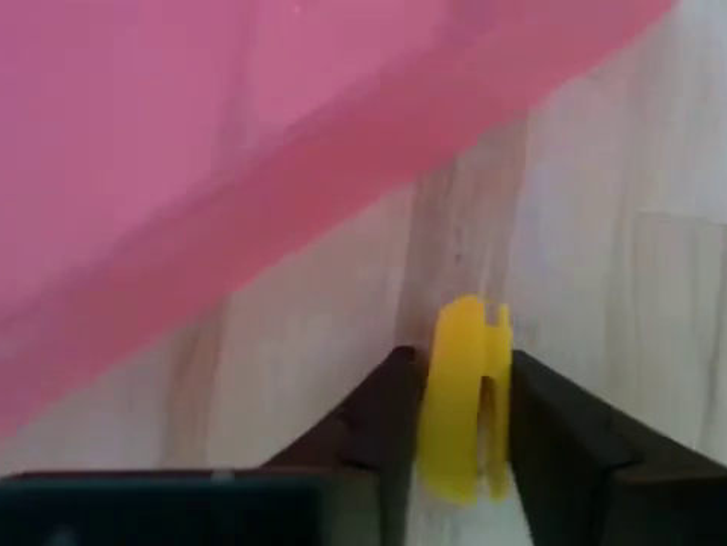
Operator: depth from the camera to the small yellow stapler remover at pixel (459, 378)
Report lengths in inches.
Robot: 3.3 inches
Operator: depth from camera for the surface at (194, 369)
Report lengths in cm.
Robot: 9.7 centimetres
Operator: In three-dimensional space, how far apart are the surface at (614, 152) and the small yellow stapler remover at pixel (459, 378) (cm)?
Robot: 5.8 centimetres
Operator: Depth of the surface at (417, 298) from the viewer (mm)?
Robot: 99 millimetres
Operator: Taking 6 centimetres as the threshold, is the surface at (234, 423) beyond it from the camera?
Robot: yes
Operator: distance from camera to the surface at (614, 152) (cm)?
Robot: 9.8 centimetres
